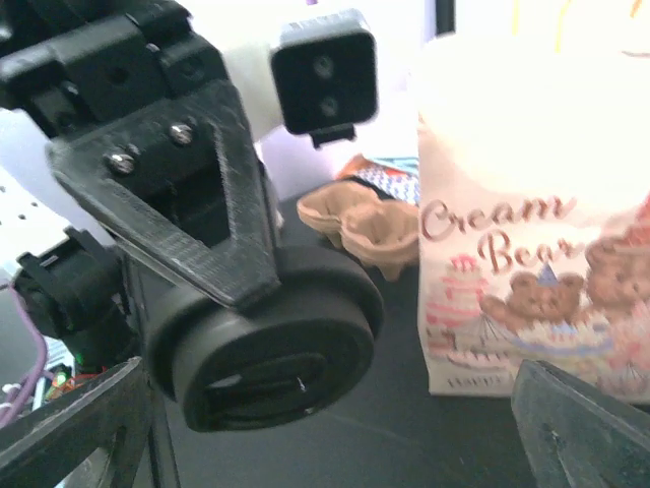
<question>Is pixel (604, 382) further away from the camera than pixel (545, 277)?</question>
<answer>Yes.</answer>
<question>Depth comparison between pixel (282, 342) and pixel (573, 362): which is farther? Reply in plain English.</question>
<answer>I'd go with pixel (573, 362).</answer>
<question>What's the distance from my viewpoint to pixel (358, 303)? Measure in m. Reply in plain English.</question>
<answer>Close to 0.135 metres.</answer>
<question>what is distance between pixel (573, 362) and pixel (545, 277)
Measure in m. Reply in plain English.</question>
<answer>Around 0.086 metres, point to point.</answer>
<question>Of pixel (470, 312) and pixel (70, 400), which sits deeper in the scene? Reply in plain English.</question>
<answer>It would be pixel (470, 312).</answer>
